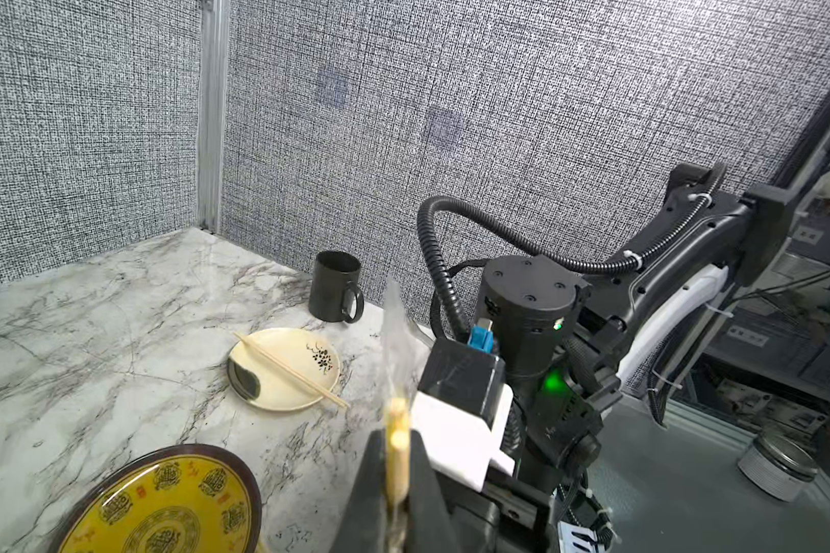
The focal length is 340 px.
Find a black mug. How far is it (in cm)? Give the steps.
Location: (336, 267)
Edges: (334, 321), (341, 251)
Size in pixels = √((341 - 334)² + (321 - 251)²) = 70 px
True size ≈ 11.8 cm
Depth = focal length · true size / size in pixels = 340 · 11.8 / 70 = 57.3 cm
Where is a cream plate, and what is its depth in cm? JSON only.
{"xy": [265, 385], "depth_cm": 44.1}
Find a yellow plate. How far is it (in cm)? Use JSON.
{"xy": [179, 503], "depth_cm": 30.7}
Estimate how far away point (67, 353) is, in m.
0.410
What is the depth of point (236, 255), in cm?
70.2
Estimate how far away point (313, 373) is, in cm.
48.1
